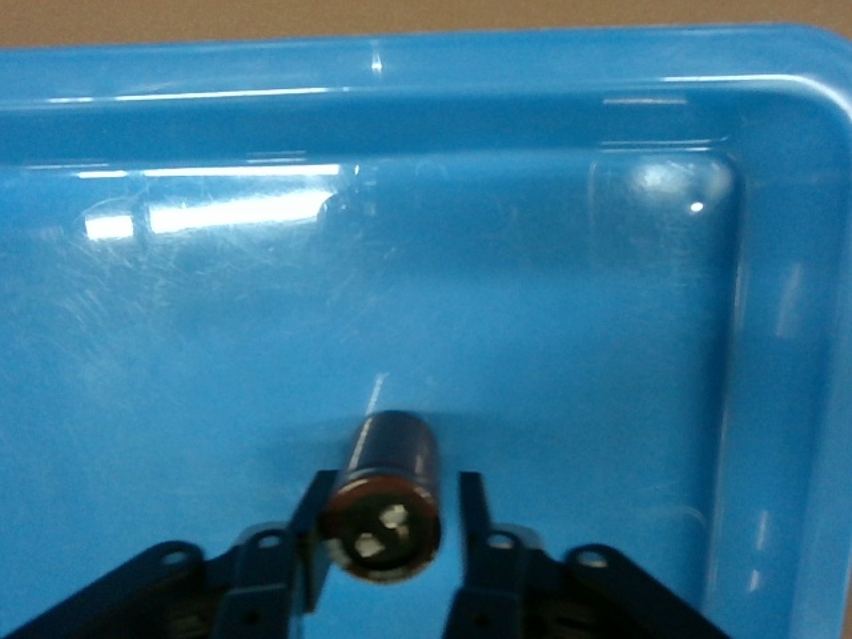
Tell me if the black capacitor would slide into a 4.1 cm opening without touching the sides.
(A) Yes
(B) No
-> (A)
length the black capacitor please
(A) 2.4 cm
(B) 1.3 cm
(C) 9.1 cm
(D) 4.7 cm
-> (D)
